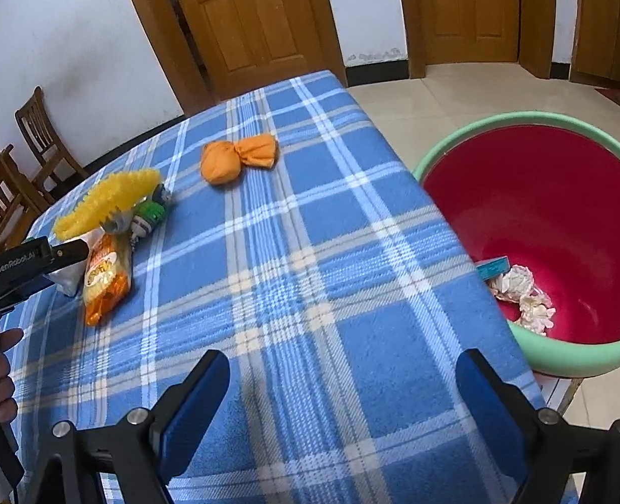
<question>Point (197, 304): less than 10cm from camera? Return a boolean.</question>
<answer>false</answer>
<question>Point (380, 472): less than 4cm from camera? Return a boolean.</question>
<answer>false</answer>
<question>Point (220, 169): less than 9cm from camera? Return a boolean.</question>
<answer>false</answer>
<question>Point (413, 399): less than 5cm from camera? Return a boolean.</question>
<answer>false</answer>
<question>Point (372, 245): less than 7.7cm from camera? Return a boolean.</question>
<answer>false</answer>
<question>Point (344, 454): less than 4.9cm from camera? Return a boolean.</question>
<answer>false</answer>
